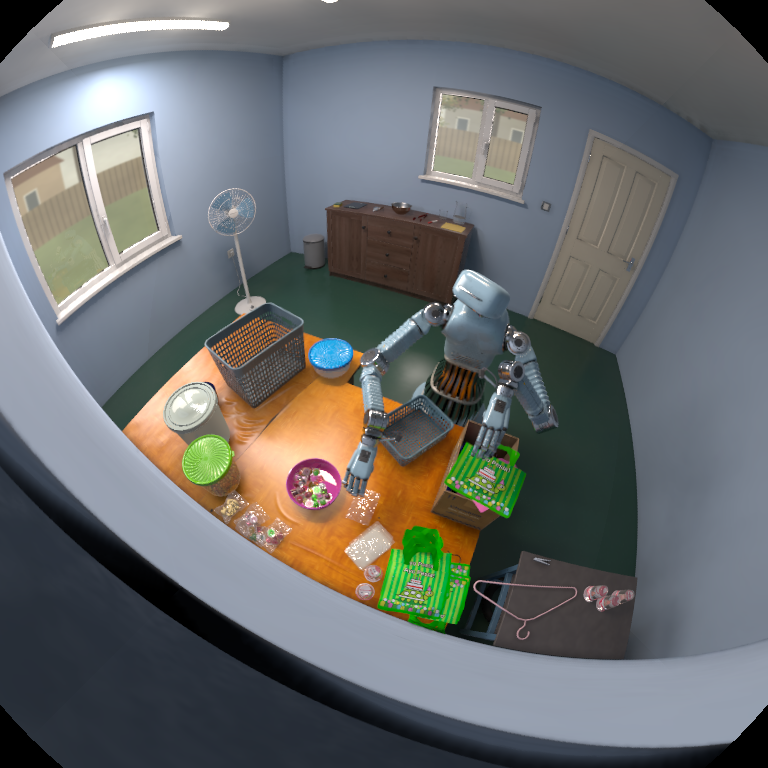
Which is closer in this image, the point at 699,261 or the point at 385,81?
the point at 699,261

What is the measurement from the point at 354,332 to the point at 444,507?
180.5cm

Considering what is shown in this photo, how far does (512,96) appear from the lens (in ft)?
4.94

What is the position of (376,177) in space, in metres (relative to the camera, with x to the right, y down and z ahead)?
(-0.075, -2.076, 2.541)

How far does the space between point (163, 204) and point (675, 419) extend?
4.34 meters

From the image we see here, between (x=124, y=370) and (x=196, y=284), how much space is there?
42.35 inches

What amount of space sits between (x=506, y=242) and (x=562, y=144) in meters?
1.13

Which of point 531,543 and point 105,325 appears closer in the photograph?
point 531,543

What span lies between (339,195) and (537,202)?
6.681 feet

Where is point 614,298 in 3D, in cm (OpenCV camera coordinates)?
(230.0, -85.3, 231.1)

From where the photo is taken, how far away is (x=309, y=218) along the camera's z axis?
316.7cm

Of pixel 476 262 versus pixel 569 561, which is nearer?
pixel 569 561

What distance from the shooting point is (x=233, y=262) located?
2780mm

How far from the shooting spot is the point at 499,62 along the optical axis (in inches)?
51.35

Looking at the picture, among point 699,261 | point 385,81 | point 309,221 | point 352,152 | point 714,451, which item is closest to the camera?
point 714,451

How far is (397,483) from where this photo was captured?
1.20 m

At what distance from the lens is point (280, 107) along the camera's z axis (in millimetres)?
2163

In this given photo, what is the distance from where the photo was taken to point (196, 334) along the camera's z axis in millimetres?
2425

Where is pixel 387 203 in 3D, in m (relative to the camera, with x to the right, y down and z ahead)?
(0.036, -1.849, 2.711)

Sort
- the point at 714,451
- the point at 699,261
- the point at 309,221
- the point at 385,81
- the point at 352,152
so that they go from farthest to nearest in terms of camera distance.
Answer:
the point at 309,221 > the point at 352,152 > the point at 385,81 > the point at 699,261 > the point at 714,451

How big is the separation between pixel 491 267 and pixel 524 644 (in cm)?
298.8

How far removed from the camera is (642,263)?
192.2 centimetres

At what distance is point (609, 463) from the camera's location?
177.3cm
